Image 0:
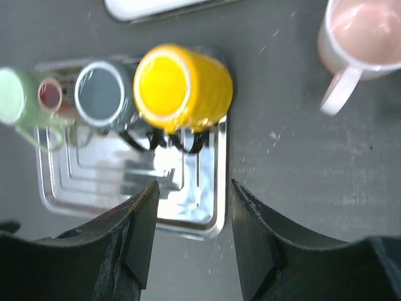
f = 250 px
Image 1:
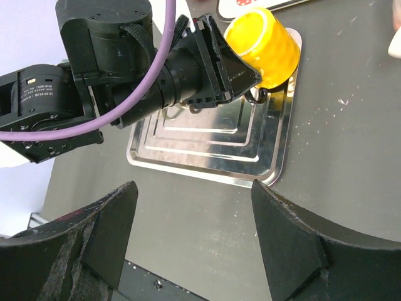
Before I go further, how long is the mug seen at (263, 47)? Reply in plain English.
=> Somewhere around 10.7 cm.
